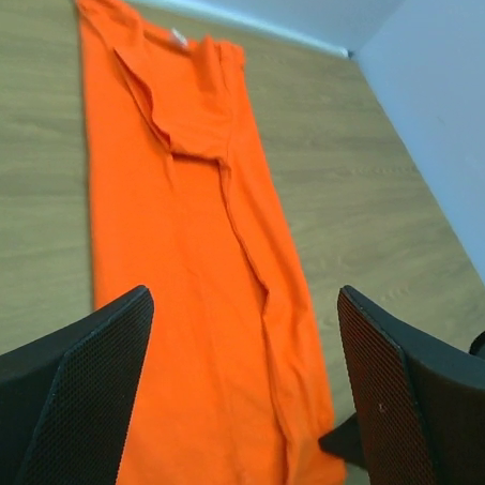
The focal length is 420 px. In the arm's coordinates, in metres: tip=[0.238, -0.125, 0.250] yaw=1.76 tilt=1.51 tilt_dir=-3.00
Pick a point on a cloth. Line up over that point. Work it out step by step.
Cloth: at (233, 408)
Going straight down, the gripper lands at: (82, 416)
Gap right in the image ≈ 0.135 m
Gap up in the image ≈ 0.023 m
Image right, in the arm's axes = (cos(yaw), sin(yaw)) = (cos(1.76), sin(1.76)) = (-0.188, 0.982)
Image up, in the arm's axes = (-sin(yaw), cos(yaw)) = (-0.982, -0.188)
Move = gap right · image right + gap up · image up = 0.135 · (-0.188, 0.982) + 0.023 · (-0.982, -0.188) = (-0.048, 0.128) m
Target = tip + move = (0.238, -0.125) + (-0.048, 0.128) = (0.190, 0.003) m
Length of the move = √((-0.048)² + 0.128²) = 0.137 m
Lined up before moving (within 0.02 m)? 0.137 ≥ 0.02, so no
